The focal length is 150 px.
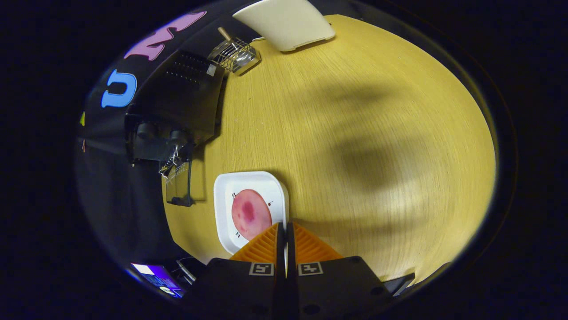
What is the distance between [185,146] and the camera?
0.25 meters

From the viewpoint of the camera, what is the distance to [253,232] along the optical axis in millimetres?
175

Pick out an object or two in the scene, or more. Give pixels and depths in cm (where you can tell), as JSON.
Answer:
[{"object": "white square plate", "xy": [222, 209], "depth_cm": 21.0}, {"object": "wooden table", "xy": [355, 111], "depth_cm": 13.1}, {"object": "lit screen", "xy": [158, 278]}, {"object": "black toaster oven", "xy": [177, 102], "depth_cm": 17.1}, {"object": "wooden handle", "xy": [224, 33]}]

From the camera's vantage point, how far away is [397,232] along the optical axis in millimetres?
98

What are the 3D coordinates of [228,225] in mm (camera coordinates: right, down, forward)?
(-99, 114, 209)

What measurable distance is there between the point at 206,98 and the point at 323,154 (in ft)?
0.86

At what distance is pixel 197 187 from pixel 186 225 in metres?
0.20

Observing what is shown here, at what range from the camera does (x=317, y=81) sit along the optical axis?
15.5 centimetres

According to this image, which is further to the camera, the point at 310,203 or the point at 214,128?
the point at 214,128

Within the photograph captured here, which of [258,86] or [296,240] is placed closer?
[296,240]

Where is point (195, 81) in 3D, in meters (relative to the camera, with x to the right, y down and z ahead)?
(-0.191, -0.201, 0.204)

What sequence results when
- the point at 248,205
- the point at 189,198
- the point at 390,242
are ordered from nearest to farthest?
the point at 390,242, the point at 248,205, the point at 189,198

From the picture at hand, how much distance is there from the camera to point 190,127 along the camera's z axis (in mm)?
204

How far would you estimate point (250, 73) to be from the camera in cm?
23.8

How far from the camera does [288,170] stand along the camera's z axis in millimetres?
172

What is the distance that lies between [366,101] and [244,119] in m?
0.19

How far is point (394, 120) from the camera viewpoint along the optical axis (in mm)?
108

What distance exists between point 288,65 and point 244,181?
225mm
